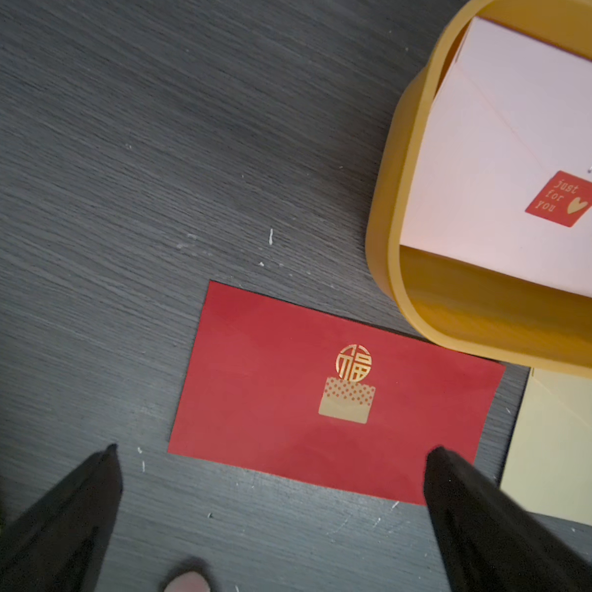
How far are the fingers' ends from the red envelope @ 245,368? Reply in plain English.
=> The distance from the fingertips to the red envelope @ 245,368 is 127 mm.
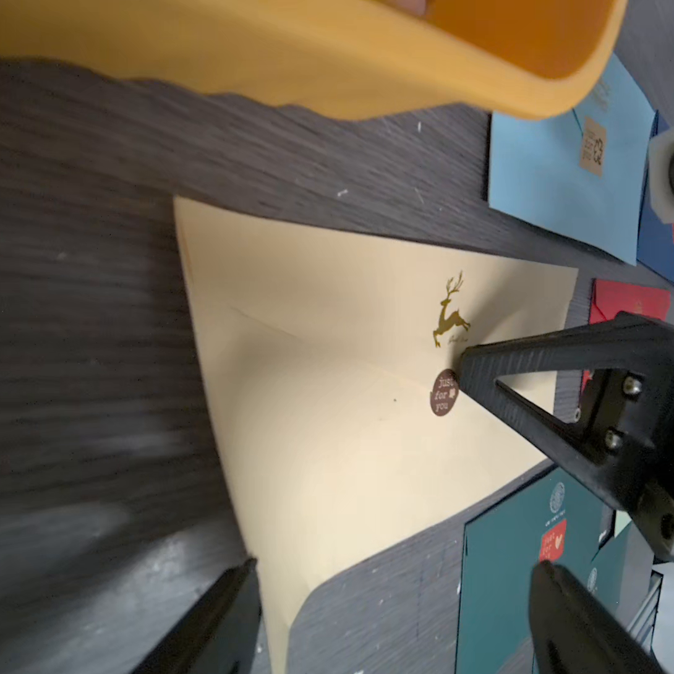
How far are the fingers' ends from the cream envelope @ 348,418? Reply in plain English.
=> The distance from the fingertips to the cream envelope @ 348,418 is 54 mm.
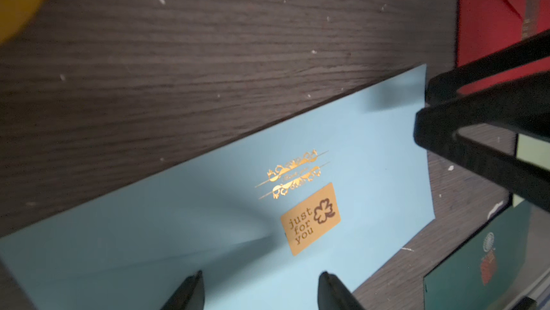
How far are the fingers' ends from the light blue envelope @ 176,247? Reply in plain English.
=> The distance from the fingertips to the light blue envelope @ 176,247 is 39 mm.
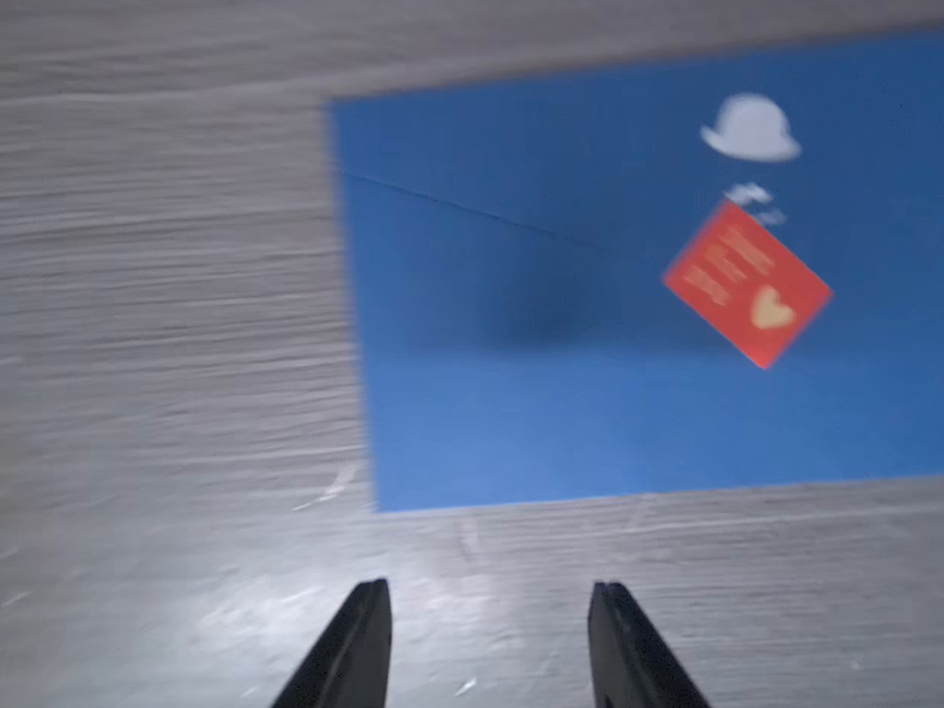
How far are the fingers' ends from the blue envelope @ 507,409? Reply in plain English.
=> The distance from the fingertips to the blue envelope @ 507,409 is 56 mm.
